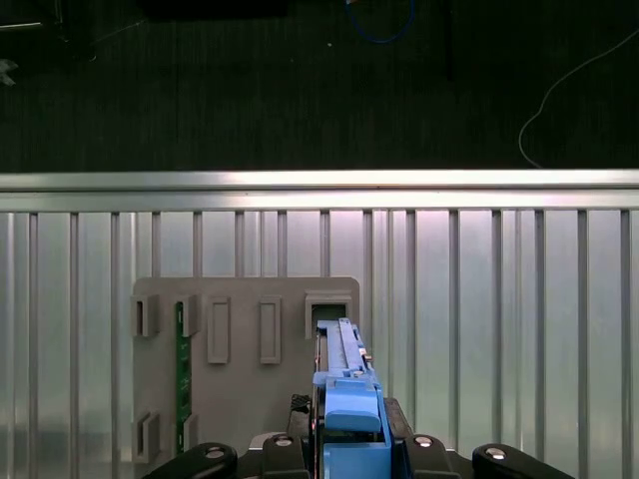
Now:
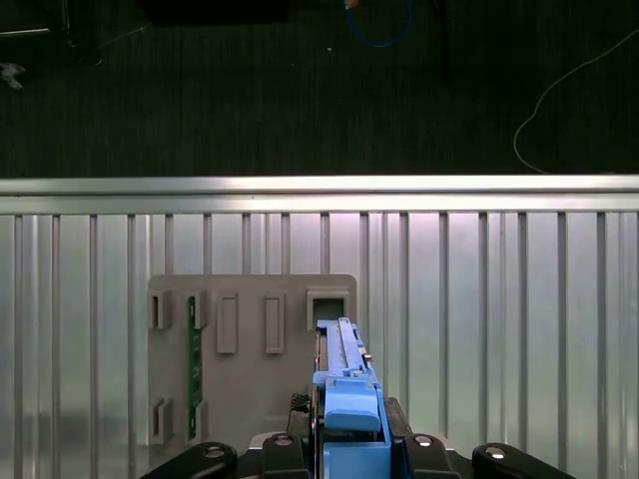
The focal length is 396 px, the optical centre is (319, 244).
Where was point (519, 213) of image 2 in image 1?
[536, 210]
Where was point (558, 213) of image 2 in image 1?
[578, 210]
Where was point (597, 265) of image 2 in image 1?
[621, 267]
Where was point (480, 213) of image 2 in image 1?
[494, 210]
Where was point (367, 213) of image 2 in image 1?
[371, 210]
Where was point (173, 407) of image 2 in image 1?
[159, 422]
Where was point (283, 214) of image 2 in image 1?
[279, 211]
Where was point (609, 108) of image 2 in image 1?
[617, 104]
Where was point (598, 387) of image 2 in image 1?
[622, 400]
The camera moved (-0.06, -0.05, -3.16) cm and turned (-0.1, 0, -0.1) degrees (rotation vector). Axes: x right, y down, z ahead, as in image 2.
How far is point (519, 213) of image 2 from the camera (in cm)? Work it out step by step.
Match in image 1: (536, 210)
Lens distortion: small
Corrected for the turn = (536, 210) rotated by (0.1, 0, 0.1) degrees = (536, 210)
Disparity in x = 536 − 519 = 17 px
Pixels from centre = 536 − 319 = 217 px
Depth = (focal length × move right − pixels from centre × move ahead) ÷ disparity = (396 × (-0.06) − 217 × (-3.16)) ÷ 17 = (-23.76 − (-685.72)) ÷ 17 = 661.96 ÷ 17 = 38.9 cm
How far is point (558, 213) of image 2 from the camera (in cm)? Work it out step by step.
Match in image 1: (578, 210)
Lens distortion: small
Corrected for the turn = (578, 210) rotated by (0.1, 0, 0.1) degrees = (578, 210)
Disparity in x = 578 − 558 = 20 px
Pixels from centre = 578 − 319 = 259 px
Depth = (focal length × move right − pixels from centre × move ahead) ÷ disparity = (396 × (-0.06) − 259 × (-3.16)) ÷ 20 = (-23.76 − (-818.44)) ÷ 20 = 794.68 ÷ 20 = 39.7 cm
